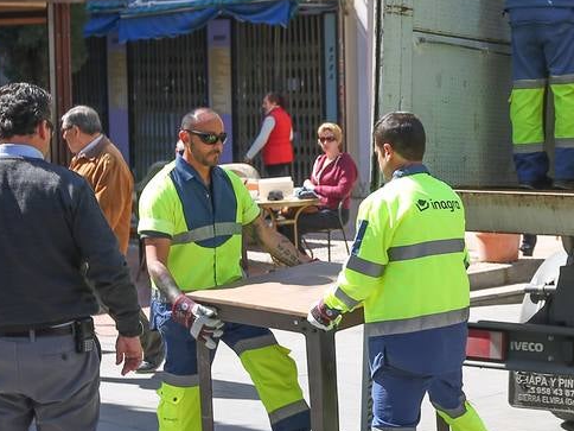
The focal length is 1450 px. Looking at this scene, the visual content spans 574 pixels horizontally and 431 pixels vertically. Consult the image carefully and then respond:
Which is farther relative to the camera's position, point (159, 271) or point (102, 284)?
point (159, 271)

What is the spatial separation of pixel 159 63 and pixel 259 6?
11.6 feet

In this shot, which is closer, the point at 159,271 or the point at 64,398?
the point at 64,398

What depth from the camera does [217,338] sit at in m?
6.09

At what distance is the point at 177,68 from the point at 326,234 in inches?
299

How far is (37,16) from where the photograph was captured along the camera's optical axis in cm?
1500

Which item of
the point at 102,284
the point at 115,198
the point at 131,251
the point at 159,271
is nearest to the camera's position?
the point at 102,284

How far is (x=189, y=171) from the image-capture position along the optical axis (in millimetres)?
6273

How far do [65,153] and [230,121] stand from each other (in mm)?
8032

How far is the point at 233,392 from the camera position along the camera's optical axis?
902cm

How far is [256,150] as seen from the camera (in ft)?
55.0

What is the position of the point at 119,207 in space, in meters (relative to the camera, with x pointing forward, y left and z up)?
(8.57, 0.96, 0.05)

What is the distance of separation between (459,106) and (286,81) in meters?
13.9

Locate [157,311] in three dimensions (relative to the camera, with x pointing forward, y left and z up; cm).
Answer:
(628, 54, -40)

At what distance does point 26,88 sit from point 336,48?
51.0 ft

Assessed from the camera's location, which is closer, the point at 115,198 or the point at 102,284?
the point at 102,284

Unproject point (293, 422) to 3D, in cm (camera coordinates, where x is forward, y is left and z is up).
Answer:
(643, -3, -90)

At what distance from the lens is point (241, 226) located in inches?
257

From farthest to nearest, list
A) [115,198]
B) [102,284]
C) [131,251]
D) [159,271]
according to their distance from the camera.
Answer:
[131,251]
[115,198]
[159,271]
[102,284]

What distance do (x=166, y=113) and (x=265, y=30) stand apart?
2554 millimetres

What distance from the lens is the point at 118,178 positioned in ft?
28.0

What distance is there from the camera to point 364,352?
19.5ft

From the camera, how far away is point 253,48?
2171cm
